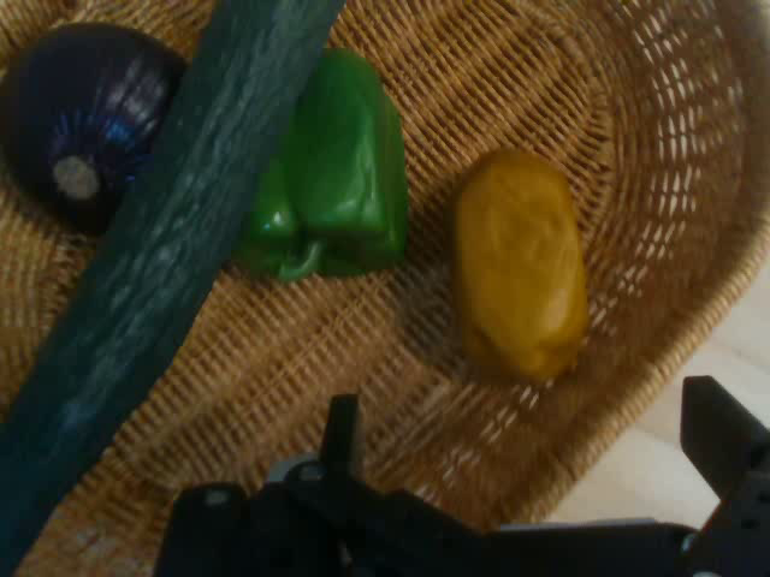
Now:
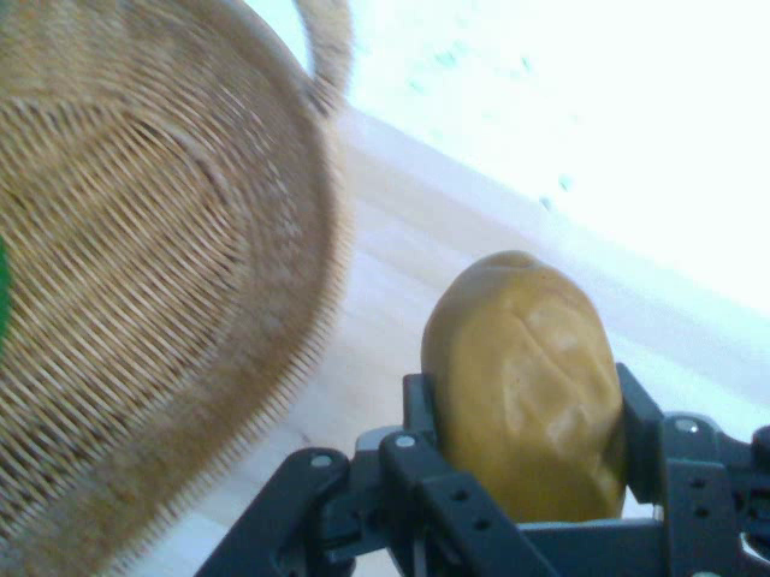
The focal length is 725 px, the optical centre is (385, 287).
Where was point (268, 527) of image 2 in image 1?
on the gripper
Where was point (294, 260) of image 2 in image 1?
[673, 132]
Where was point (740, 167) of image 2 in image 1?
out of view
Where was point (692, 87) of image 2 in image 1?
out of view
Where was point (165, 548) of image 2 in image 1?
hidden
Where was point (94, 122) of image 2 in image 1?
out of view
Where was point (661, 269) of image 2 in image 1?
out of view
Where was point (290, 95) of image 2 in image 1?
out of view
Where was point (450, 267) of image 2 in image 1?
out of view
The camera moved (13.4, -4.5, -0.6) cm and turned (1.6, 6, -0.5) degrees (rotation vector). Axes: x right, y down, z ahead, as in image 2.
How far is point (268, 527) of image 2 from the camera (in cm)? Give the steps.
In image 1: it moves with the camera, so can't triangulate
Depth ≈ 11.1 cm
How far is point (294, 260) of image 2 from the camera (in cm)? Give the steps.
In image 1: (673, 132)
Lens distortion: small
With the camera's turn undone = (673, 132) rotated by (-1.6, -6, 0.5) degrees = (588, 160)
Disparity in x = 588 - 294 = 294 px
Pixels from centre = 588 - 385 = 203 px
Depth = (focal length * move right - pixels from centre * move ahead) / disparity = (725 * 13.4 - 203 * (-0.6)) / 294 = (9715 - (-121.8)) / 294 = 9836.8 / 294 = 33.5 cm
